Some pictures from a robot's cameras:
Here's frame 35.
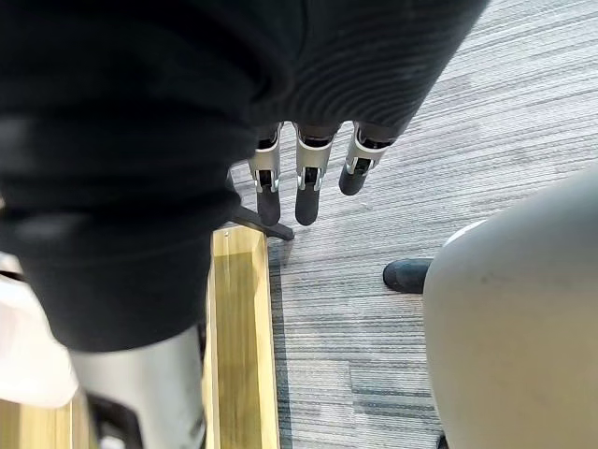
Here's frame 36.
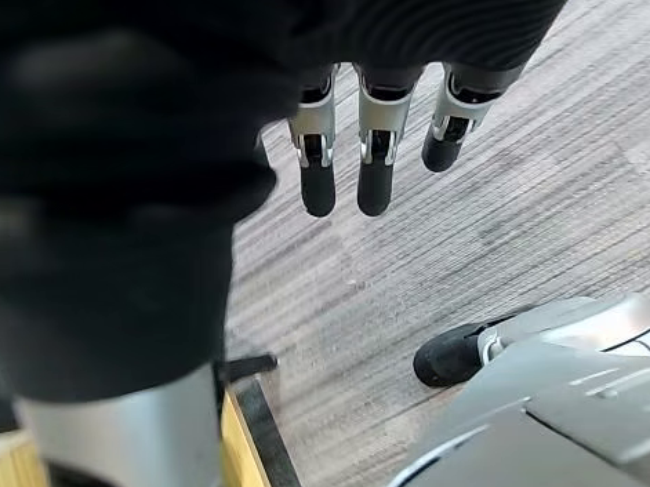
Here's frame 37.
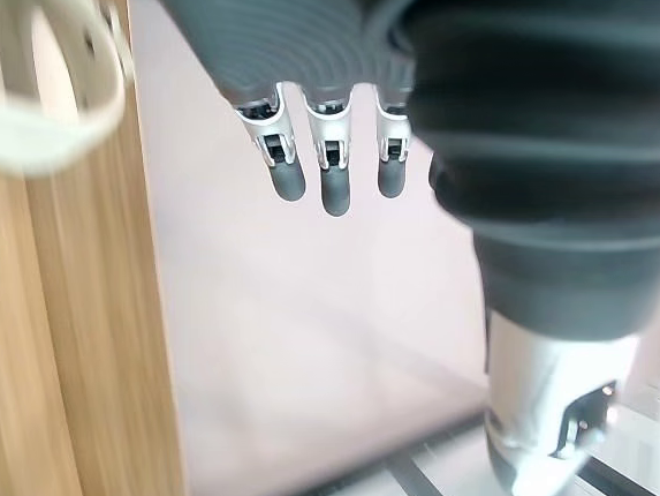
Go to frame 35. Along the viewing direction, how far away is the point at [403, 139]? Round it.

About 56 cm from the camera.

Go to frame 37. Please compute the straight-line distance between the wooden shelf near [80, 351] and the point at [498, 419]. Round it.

I'd say 28 cm.

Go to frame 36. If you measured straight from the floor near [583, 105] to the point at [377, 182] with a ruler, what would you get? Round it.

It's about 46 cm.

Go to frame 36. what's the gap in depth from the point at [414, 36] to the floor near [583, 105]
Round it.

My estimate is 43 cm.

